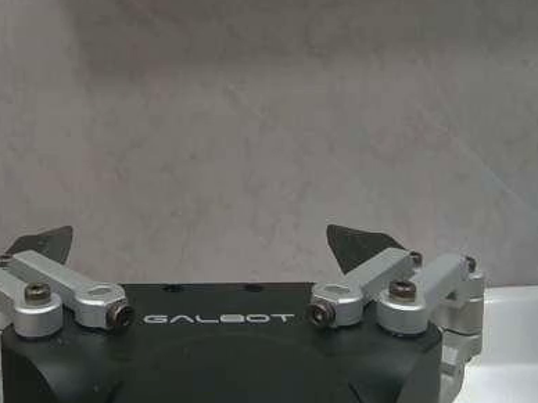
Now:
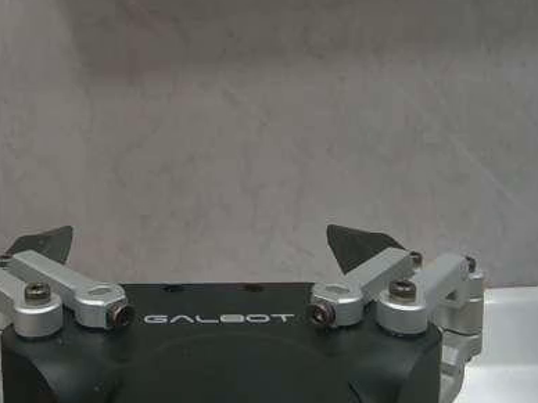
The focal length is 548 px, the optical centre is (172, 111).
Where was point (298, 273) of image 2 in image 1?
[299, 272]
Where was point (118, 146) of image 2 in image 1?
[119, 145]
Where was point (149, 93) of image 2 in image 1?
[149, 92]
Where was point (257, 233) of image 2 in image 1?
[258, 232]
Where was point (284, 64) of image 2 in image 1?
[285, 63]
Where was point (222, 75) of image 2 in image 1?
[223, 74]
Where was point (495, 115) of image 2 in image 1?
[496, 114]
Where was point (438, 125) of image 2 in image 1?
[439, 124]
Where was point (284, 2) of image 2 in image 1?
[285, 1]
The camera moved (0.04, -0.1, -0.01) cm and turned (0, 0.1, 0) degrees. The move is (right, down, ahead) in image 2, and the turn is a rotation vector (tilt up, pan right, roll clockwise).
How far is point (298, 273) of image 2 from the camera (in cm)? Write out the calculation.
In image 1: (299, 272)
Lens distortion: small
With the camera's turn undone = (299, 272) rotated by (0, -0.1, 0) degrees = (298, 272)
Parallax in y = 272 - 273 = -1 px, too small to triangulate
Depth ~ 56.5 cm
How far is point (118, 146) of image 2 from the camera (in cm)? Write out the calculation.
In image 1: (119, 145)
Lens distortion: small
With the camera's turn undone = (119, 145) rotated by (0, -0.1, 0) degrees = (118, 145)
Parallax in y = 145 - 146 = -1 px, too small to triangulate
Depth ~ 54.8 cm
